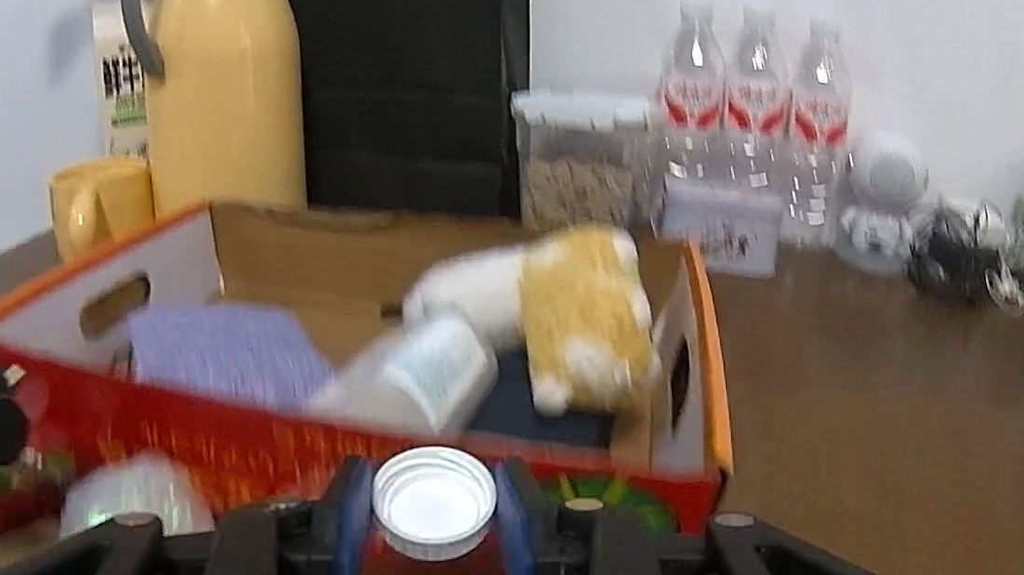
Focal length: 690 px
If the robot picked up the white-and-yellow plush toy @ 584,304, it would carry it to the white bottle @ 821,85 by moving it to the right in the frame.
In this shot, the vertical image direction of the white-and-yellow plush toy with respect to the white cap @ 434,492 is up.
The white cap @ 434,492, when compared with the white bottle in the photo, sits on the left.
Vertical direction of the white cap @ 434,492 from the white bottle in the frame: down
the white cap @ 434,492 is the destination; in depth from the camera, the white-and-yellow plush toy goes closer
